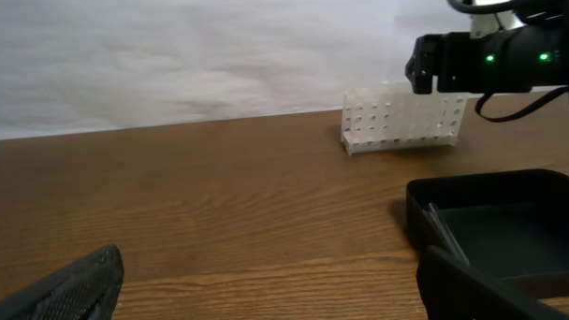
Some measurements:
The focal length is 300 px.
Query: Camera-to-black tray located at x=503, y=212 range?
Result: About 34.7 cm.
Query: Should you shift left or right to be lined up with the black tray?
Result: Easy: right.
